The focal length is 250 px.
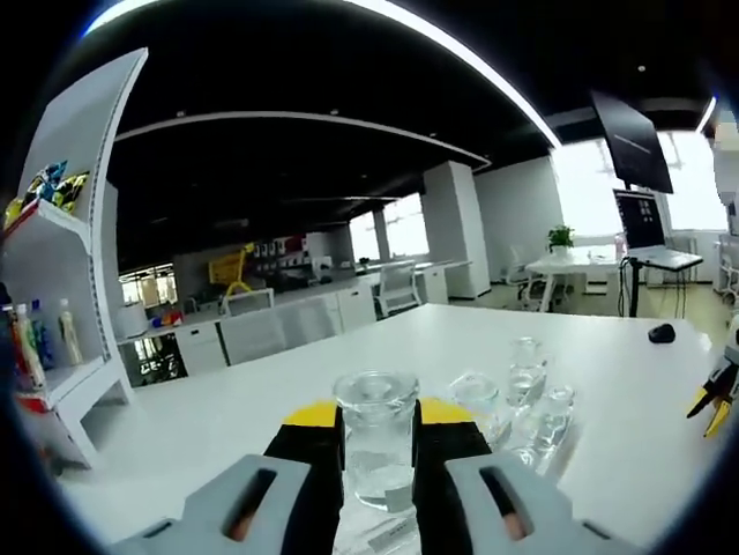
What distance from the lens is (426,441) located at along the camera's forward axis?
66mm

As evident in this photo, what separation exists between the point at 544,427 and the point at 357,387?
0.262 metres

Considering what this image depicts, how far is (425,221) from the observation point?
4.425 m

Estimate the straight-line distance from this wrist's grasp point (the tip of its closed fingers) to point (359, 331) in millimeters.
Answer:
845

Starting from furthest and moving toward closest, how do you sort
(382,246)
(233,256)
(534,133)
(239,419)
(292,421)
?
(382,246) > (534,133) > (233,256) > (239,419) > (292,421)

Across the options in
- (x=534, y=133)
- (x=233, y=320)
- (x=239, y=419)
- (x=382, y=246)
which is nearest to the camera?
(x=239, y=419)

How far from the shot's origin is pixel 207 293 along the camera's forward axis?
12.962 ft

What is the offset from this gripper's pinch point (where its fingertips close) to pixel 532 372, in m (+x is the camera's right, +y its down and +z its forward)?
(0.193, 0.062, 0.115)

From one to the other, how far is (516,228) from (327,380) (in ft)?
15.789

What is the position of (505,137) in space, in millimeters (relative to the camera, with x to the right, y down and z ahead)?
(2153, -2417, 3165)

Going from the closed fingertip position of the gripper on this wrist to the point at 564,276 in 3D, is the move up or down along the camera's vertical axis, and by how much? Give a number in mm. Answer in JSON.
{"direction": "up", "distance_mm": 89}

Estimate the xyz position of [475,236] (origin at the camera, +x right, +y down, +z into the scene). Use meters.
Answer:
(1.694, -0.770, 3.934)

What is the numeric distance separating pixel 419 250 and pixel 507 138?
117.41 inches

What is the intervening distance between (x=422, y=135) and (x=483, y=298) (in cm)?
262.8

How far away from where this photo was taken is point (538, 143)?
3247mm

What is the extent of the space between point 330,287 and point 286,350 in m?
1.966

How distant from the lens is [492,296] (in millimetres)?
3625

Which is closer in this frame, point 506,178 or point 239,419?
point 239,419

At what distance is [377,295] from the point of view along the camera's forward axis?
105.66 inches

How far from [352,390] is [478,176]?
5.573 m

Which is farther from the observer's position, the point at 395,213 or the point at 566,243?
the point at 395,213

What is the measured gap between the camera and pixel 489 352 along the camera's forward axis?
0.566 m

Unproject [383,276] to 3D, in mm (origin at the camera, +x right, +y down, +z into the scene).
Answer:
(73, -44, 2595)

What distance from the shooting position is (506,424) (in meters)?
0.175

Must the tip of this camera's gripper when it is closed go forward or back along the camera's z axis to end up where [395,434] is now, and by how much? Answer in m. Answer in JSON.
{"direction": "back", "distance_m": 0.031}

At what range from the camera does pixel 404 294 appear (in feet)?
8.907

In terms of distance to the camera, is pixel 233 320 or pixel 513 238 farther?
pixel 513 238
